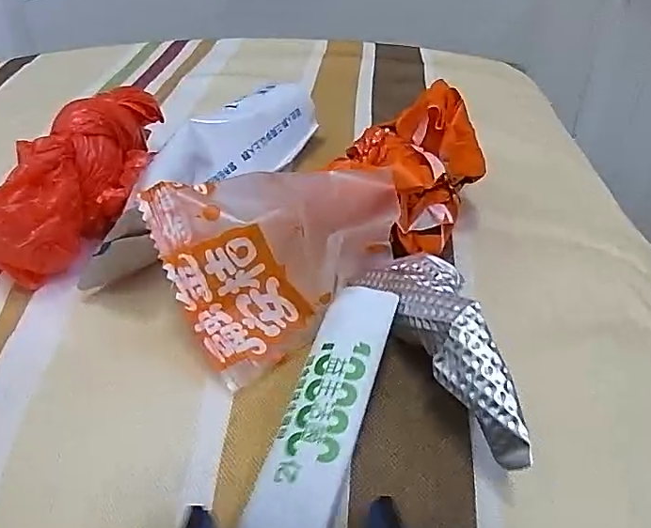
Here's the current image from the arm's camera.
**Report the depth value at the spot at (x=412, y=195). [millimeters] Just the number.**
175

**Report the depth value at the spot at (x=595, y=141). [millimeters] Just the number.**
730

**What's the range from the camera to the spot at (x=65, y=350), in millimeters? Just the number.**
159

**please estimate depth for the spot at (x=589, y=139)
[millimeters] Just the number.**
730

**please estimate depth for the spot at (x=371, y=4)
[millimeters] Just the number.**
607

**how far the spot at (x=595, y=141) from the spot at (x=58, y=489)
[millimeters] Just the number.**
783

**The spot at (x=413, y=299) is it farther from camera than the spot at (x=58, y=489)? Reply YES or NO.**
YES

